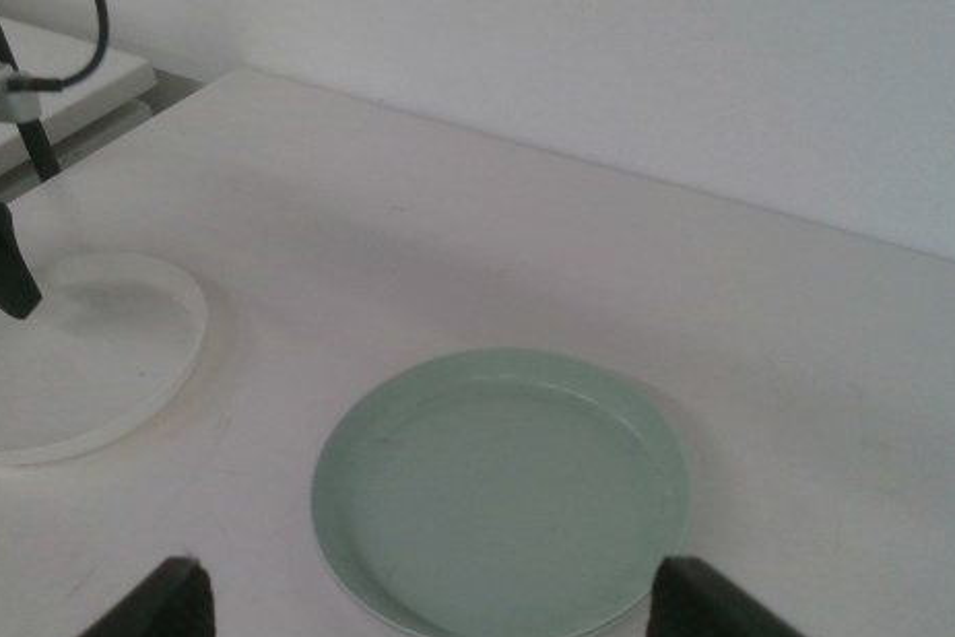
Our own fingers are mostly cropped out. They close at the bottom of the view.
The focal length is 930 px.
> Determine if the end effector, advanced 0.45 m along its pointing direction, would still be short of the green bowl at column 498, row 491. Reply YES or NO.
NO
> In this wrist-cam shot, is the green bowl at column 498, row 491 right of the fingers? Reply YES or NO.
YES
